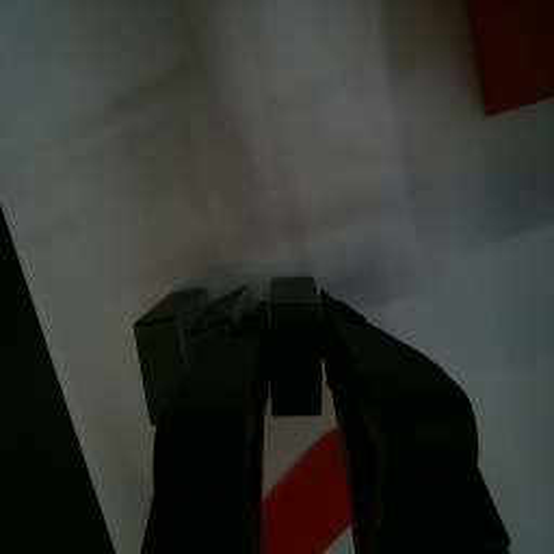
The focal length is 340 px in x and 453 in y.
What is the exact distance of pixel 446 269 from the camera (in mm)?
167

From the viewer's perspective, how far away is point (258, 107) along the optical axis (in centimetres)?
16.0

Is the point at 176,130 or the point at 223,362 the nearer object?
the point at 223,362

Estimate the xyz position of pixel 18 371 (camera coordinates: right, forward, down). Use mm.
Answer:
(-152, 195, 41)

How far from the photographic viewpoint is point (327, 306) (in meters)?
0.13

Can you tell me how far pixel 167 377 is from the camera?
0.14 meters

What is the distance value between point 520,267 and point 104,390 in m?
0.22

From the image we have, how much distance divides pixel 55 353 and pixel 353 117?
0.616ft

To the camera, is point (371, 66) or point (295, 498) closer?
point (371, 66)

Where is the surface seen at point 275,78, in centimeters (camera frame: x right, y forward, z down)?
(-0.2, 15.7, -7.0)

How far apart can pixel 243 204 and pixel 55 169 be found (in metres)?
0.10

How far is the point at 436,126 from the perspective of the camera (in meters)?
0.16

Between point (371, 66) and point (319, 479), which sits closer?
point (371, 66)

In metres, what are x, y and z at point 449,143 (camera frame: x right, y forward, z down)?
(0.079, 0.156, -0.047)

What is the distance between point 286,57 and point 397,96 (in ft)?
0.17

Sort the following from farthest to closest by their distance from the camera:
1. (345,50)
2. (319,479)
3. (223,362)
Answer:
1. (319,479)
2. (345,50)
3. (223,362)

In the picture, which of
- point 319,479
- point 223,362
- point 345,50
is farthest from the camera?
point 319,479

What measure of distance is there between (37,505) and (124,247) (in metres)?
0.14

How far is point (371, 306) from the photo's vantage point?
0.17 meters

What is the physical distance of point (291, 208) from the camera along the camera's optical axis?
0.17 m

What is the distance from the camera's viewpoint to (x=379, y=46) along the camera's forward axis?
0.15 meters

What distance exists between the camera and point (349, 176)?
6.41 inches

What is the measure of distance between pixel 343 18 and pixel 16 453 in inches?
10.18
